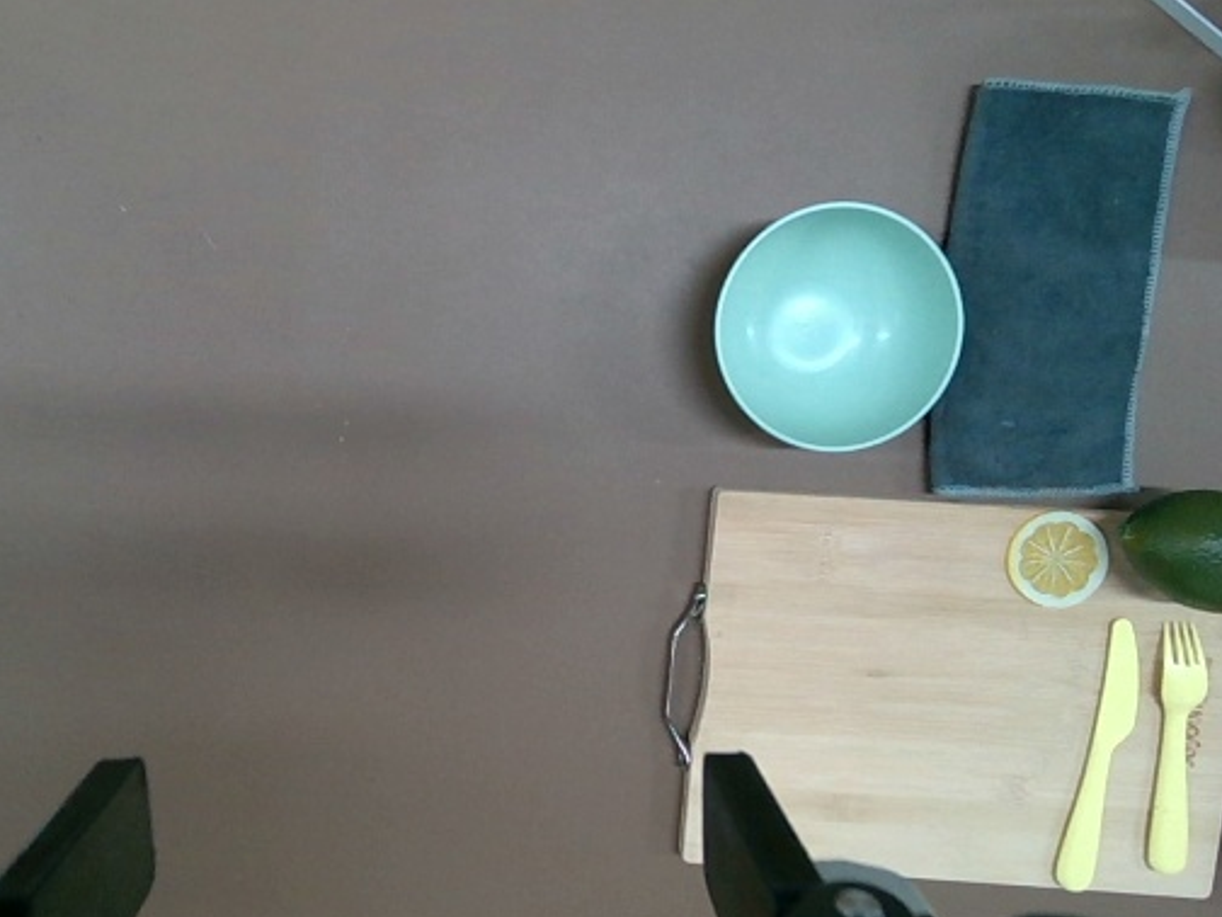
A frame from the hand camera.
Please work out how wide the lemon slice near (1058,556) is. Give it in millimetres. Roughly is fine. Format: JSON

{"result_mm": 59}

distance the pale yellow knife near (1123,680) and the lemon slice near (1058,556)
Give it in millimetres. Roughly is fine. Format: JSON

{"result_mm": 90}

